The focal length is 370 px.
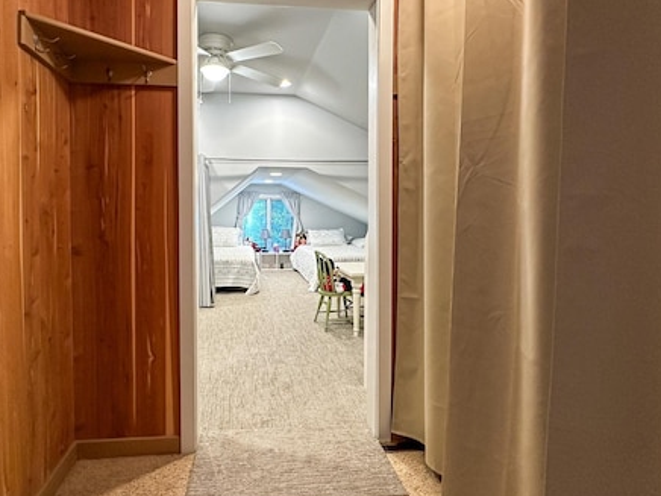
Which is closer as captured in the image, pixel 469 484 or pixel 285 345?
pixel 469 484

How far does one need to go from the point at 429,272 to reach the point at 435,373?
39 cm

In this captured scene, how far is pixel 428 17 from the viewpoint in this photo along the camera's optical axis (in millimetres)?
1465

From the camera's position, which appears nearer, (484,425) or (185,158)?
(484,425)

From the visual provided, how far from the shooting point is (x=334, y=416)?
2.11 meters

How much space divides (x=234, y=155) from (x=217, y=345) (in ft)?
11.7

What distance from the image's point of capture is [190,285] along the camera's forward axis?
160cm

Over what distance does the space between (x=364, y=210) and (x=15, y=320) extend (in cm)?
678

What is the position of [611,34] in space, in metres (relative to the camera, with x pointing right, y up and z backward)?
(0.54, 0.43, -0.79)

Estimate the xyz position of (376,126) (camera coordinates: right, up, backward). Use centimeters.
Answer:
(20, 57, -173)

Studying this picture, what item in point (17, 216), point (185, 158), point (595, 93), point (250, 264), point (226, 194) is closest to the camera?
point (595, 93)

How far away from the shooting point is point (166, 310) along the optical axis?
5.21 feet

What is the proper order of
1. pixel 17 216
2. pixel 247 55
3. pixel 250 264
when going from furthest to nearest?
pixel 250 264 → pixel 247 55 → pixel 17 216

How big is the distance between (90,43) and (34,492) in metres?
1.61

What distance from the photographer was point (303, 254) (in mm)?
6811

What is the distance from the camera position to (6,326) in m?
1.06

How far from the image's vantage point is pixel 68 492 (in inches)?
53.7

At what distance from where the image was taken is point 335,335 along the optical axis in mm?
3619

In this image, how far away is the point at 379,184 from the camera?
1.75m

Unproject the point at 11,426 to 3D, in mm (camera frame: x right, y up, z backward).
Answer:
(-1018, -565, -1086)

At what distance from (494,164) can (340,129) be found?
199 inches

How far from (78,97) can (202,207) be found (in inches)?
115
